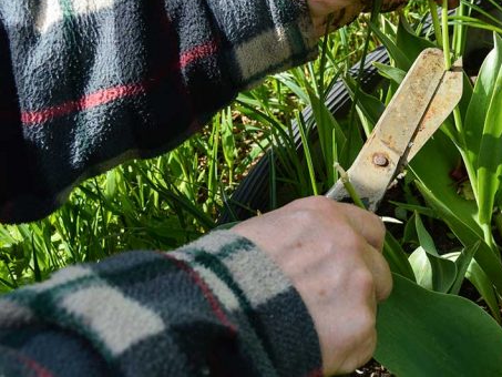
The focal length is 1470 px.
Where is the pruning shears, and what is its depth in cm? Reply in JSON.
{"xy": [402, 128], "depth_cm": 110.7}
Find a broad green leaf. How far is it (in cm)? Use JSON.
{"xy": [493, 149], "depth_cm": 119.0}
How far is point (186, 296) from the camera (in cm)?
90.5
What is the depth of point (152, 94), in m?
1.141
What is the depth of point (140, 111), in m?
1.140
